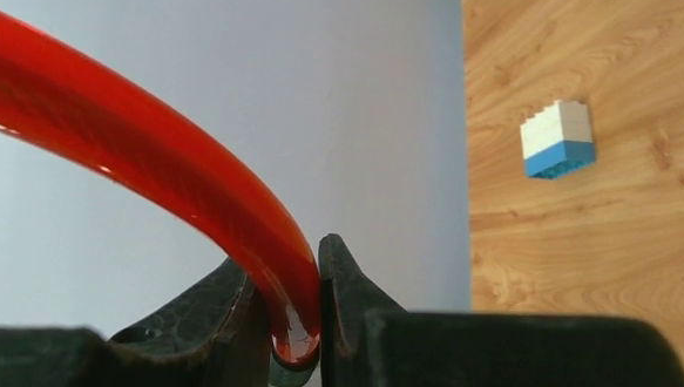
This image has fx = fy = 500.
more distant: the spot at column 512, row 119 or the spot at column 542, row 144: the spot at column 512, row 119
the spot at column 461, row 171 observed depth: 30.9 inches
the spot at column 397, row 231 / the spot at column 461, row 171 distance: 5.5 inches
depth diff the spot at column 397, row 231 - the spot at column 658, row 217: 13.6 inches
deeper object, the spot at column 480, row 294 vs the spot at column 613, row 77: the spot at column 480, row 294
